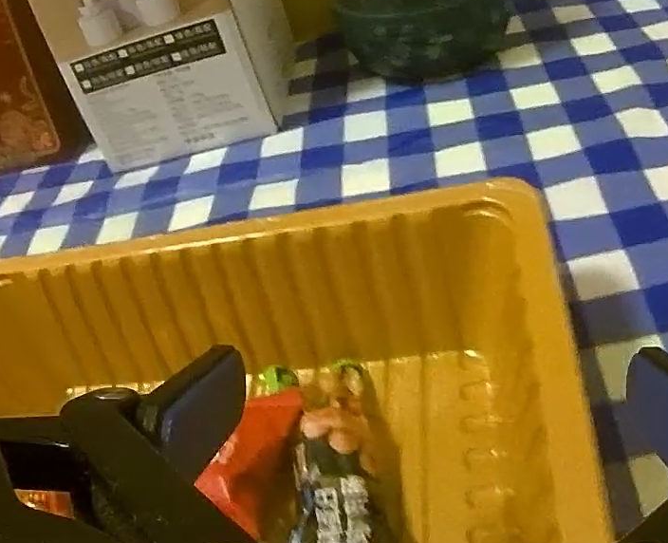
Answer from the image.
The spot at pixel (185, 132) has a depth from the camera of 18.6 in.
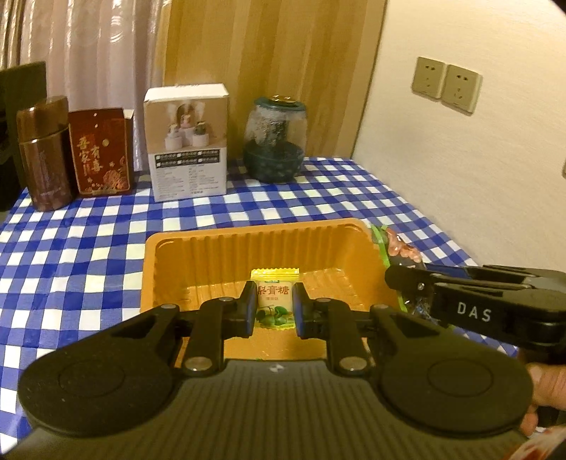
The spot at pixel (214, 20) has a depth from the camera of 15.2 in.
